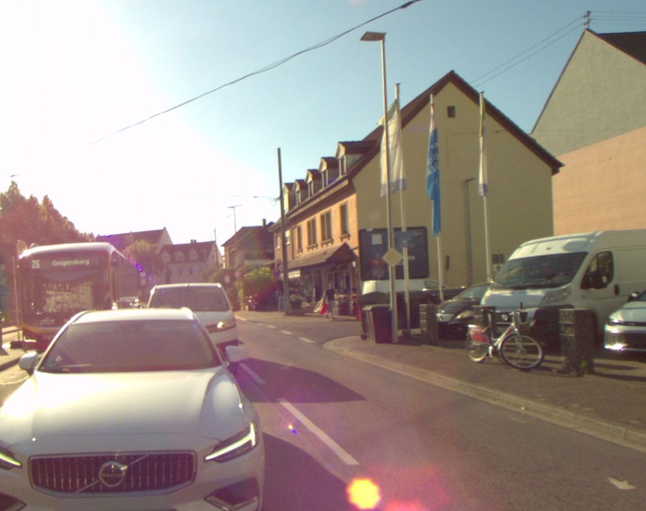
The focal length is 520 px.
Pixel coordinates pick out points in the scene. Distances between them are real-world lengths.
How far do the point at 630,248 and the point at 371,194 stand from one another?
1843 cm

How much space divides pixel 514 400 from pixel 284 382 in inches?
147

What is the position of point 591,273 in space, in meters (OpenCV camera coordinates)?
(5.38, 0.49, 13.30)

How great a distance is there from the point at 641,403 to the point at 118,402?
718cm

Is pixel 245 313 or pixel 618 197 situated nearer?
pixel 245 313

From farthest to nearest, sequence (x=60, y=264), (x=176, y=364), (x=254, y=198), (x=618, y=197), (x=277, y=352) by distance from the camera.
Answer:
(x=618, y=197) → (x=254, y=198) → (x=277, y=352) → (x=60, y=264) → (x=176, y=364)

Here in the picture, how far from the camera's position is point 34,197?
166 ft

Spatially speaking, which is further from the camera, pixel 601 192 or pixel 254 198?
pixel 601 192

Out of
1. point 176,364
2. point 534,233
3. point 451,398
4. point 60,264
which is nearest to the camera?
point 176,364

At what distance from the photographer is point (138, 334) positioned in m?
4.52

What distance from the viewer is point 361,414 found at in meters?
7.37

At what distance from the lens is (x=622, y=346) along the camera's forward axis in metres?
10.4

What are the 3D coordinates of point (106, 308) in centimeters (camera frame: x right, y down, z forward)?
(-584, 138, 1306)

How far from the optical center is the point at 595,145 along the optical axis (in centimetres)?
4131

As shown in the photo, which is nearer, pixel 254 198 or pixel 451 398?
pixel 451 398

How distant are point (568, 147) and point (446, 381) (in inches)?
1485

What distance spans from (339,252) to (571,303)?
20.1 meters

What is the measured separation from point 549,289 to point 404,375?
3.71m

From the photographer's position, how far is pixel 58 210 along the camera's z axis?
199 ft

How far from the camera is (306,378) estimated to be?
10307 mm

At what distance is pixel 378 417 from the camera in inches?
287

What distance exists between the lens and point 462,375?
10.2 metres

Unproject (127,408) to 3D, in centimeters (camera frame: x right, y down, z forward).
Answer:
(-133, 104, 327)
